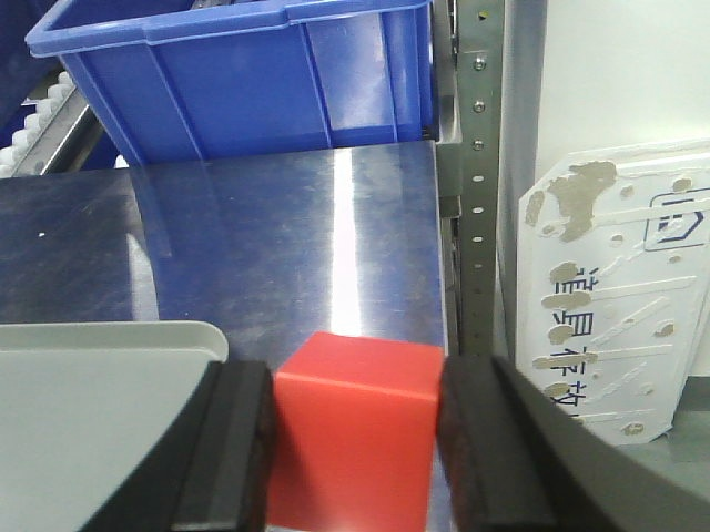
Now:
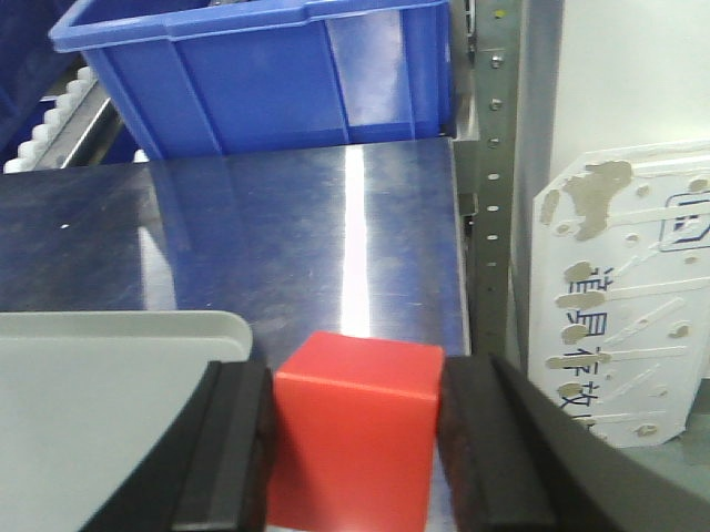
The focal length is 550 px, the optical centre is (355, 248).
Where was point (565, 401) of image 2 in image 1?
[553, 401]
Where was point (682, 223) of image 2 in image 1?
[666, 222]
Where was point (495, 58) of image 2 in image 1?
[478, 60]
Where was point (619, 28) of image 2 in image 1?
[601, 29]
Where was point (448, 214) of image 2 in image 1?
[430, 218]
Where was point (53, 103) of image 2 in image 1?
[34, 108]
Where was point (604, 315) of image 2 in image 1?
[590, 315]
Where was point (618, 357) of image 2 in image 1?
[604, 356]
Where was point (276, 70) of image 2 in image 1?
[257, 74]
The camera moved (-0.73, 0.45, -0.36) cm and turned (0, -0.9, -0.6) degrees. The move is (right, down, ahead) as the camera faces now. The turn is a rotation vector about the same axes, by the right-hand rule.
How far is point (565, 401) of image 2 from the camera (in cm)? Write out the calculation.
Same point in image 1: (553, 401)
Lens distortion: small
Without the rotation = (553, 401) rotated by (0, 0.9, 0.6) degrees = (561, 404)
Disparity in x = 561 − 565 = -4 px, too small to triangulate
Estimated depth ≈ 100.2 cm
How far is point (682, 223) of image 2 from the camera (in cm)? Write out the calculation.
Same point in image 1: (666, 222)
Lens distortion: small
Without the rotation = (666, 222) rotated by (0, 0.9, 0.6) degrees = (678, 225)
Disparity in x = 678 − 682 = -4 px, too small to triangulate
Estimated depth ≈ 76.6 cm
